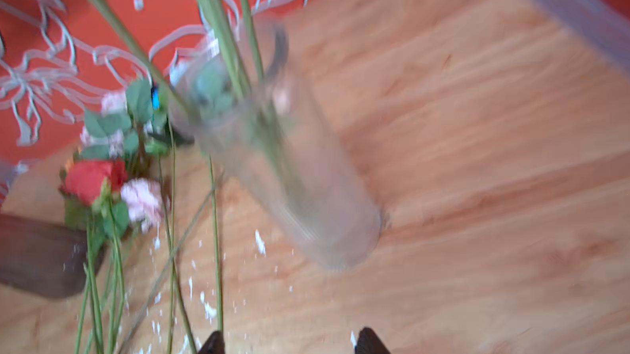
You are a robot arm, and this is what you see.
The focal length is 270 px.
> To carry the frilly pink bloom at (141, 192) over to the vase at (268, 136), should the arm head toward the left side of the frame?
No
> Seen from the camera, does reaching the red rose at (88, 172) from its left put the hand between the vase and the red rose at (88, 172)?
No
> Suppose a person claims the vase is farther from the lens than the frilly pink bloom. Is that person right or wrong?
Wrong
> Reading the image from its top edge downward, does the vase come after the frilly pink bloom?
No
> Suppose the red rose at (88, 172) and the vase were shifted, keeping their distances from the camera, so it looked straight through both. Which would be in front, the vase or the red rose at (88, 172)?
The vase
